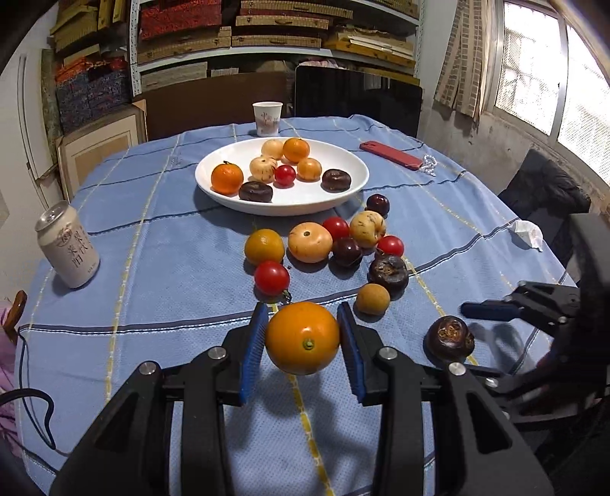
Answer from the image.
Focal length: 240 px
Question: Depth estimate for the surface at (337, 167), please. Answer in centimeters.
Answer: Approximately 37.6 cm.

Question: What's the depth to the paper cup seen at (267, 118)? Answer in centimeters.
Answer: It's roughly 48.1 cm from the lens.

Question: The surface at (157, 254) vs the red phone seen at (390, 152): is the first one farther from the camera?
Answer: no

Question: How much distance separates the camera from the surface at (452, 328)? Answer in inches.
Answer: About 6.3 in from the camera.

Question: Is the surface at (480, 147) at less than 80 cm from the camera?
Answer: no

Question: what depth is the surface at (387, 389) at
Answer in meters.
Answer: The depth is 0.061 m.

